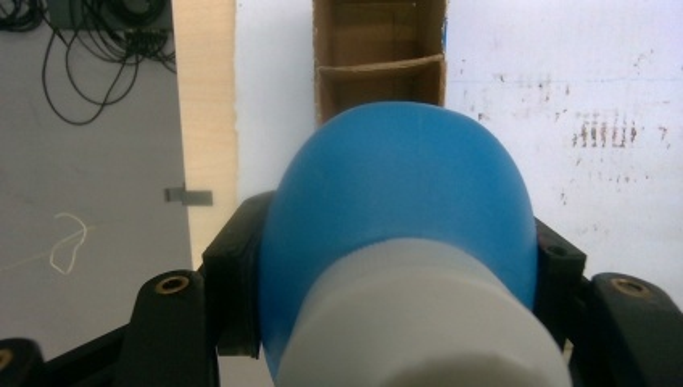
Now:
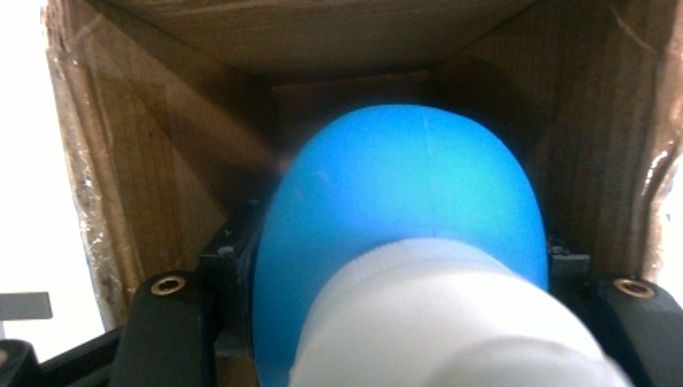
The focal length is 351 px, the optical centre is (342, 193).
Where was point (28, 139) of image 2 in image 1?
[208, 109]
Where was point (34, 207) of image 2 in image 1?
[209, 145]
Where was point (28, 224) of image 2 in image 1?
[205, 154]
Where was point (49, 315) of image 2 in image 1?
[211, 203]
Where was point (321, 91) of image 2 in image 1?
[361, 87]
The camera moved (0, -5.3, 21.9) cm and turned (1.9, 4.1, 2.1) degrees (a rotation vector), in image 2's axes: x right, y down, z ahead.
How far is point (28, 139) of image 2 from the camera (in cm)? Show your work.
Match in image 1: (208, 109)
Lens distortion: small
Without the rotation = (208, 109) rotated by (-1.9, -4.1, -2.1) degrees = (177, 124)
Shift in x = 177 − 28 = 149 px
Pixels from centre = 177 − 342 = -165 px
Depth = (focal length × move right − pixels from centre × move ahead) ÷ shift = (351 × 0 − (-165) × 21.9) ÷ 149 = (0 − (-3613.5)) ÷ 149 = 3613.5 ÷ 149 = 24.3 cm
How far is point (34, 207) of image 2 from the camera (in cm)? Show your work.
Match in image 1: (209, 145)
Lens distortion: small
Without the rotation = (209, 145) rotated by (-1.9, -4.1, -2.1) degrees = (178, 161)
Shift in x = 178 − 34 = 144 px
Pixels from centre = 178 − 342 = -164 px
Depth = (focal length × move right − pixels from centre × move ahead) ÷ shift = (351 × 0 − (-164) × 21.9) ÷ 144 = (0 − (-3591.6)) ÷ 144 = 3591.6 ÷ 144 = 24.9 cm
